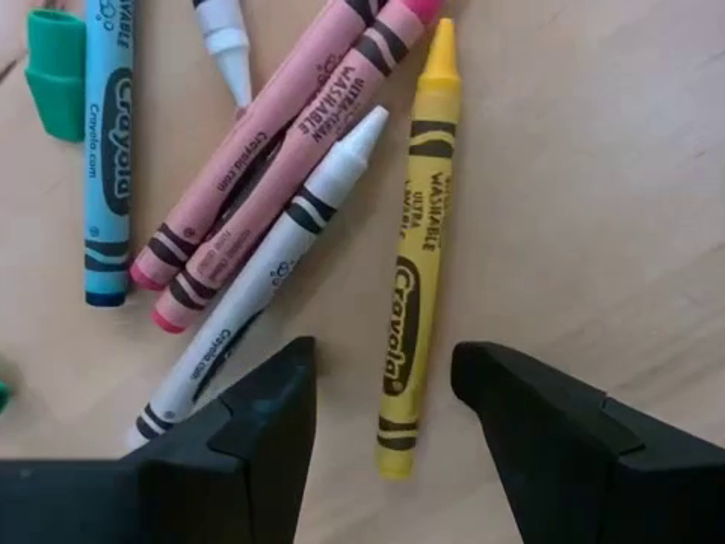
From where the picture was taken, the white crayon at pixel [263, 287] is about 9 centimetres away.
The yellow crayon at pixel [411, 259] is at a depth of 9 centimetres.
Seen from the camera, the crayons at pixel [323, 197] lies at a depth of 9 centimetres.
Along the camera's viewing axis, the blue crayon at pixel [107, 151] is 9 centimetres out.
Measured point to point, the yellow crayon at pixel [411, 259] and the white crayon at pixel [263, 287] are 3 centimetres apart.
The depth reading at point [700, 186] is 9 centimetres.
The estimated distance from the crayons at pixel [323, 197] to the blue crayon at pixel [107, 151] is 4 centimetres.
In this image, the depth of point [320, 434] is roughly 11 centimetres.
